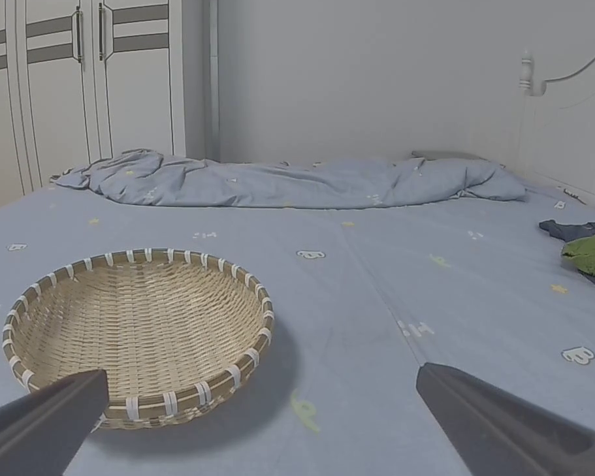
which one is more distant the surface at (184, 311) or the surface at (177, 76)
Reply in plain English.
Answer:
Of the pair the surface at (184, 311) and the surface at (177, 76), the one farther out is the surface at (177, 76).
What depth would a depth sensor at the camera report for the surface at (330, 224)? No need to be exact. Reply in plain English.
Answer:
Seen from the camera, the surface at (330, 224) lies at a depth of 30 in.
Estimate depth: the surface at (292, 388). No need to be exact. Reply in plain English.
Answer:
The z-distance from the camera to the surface at (292, 388) is 13 in.
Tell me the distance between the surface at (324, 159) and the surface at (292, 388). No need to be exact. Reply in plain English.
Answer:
The real-world distance between the surface at (324, 159) and the surface at (292, 388) is approximately 66 in.
